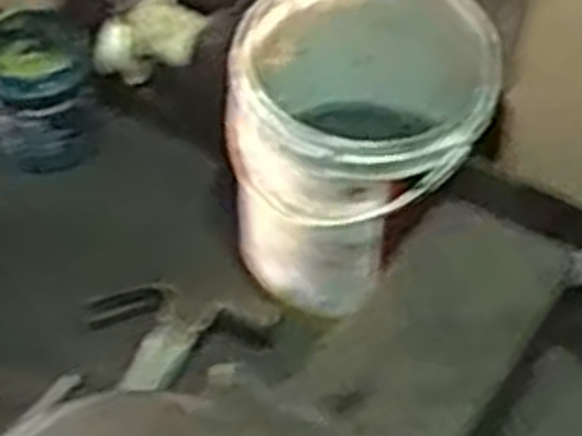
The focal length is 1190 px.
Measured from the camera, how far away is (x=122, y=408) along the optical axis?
54.7 centimetres

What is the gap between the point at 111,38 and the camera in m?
0.984

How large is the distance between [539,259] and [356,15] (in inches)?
10.06

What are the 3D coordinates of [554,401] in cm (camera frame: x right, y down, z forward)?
(19.0, 13.2, 84.6)

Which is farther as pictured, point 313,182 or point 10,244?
point 10,244

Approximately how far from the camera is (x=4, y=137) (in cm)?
99.2

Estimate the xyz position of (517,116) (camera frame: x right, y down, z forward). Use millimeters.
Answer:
(194, -87, 1014)

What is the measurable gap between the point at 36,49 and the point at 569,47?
0.441 metres

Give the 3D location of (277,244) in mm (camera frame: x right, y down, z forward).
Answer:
(-9, 19, 873)

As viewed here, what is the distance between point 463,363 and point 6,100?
46.4 cm

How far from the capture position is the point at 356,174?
0.774 metres

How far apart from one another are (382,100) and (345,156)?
215 mm

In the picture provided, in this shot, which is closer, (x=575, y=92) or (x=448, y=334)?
(x=448, y=334)

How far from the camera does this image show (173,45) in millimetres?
929

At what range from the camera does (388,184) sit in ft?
2.574

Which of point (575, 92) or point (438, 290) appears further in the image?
point (575, 92)

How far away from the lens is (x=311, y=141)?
755mm

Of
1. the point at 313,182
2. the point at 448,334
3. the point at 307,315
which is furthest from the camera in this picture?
the point at 307,315

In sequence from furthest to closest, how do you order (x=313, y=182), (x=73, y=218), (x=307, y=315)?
(x=73, y=218) > (x=307, y=315) > (x=313, y=182)

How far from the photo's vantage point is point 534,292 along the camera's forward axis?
2.318 ft

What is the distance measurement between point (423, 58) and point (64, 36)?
0.300 m

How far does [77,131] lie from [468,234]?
0.399 m

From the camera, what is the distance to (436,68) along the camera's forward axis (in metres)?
0.947
